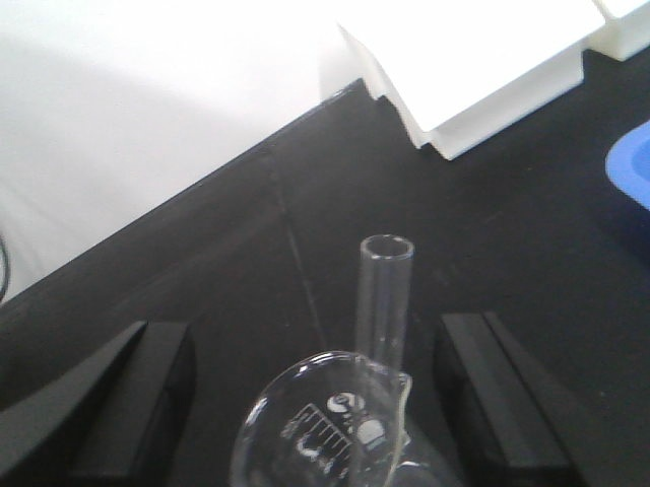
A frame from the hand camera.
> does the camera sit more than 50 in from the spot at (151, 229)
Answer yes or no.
no
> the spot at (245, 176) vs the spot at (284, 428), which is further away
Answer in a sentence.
The spot at (245, 176) is the more distant one.
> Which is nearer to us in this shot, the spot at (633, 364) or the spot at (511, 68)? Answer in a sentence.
The spot at (633, 364) is closer to the camera.
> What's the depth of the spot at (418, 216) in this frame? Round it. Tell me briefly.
About 16 in from the camera.
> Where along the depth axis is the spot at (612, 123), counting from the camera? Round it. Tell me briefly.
Somewhere near 15 in.
